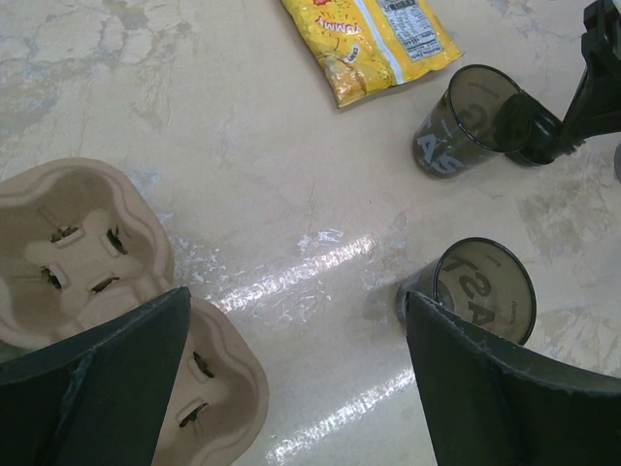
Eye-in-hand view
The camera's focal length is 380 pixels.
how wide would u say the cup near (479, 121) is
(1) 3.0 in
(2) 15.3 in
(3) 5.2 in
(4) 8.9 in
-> 1
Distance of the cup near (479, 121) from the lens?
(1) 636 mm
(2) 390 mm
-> 2
